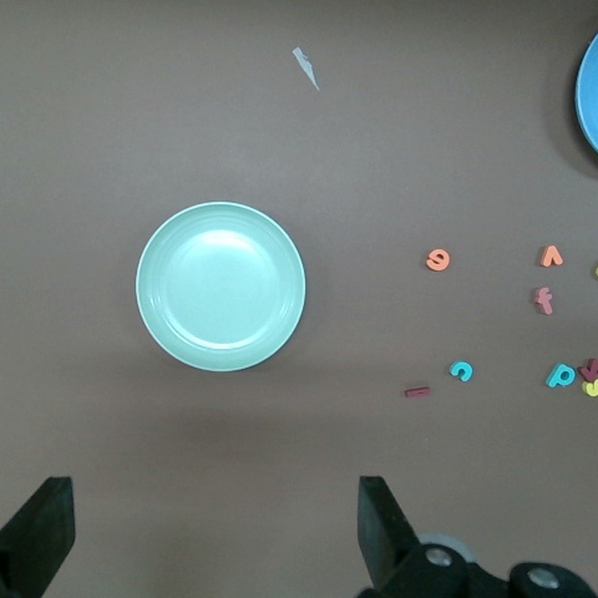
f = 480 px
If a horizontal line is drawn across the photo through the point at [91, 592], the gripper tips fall above it.
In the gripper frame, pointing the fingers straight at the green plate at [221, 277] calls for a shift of 2 cm left and 6 cm up.
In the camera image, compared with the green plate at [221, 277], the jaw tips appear lower.
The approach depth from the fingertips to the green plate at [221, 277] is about 42 cm.
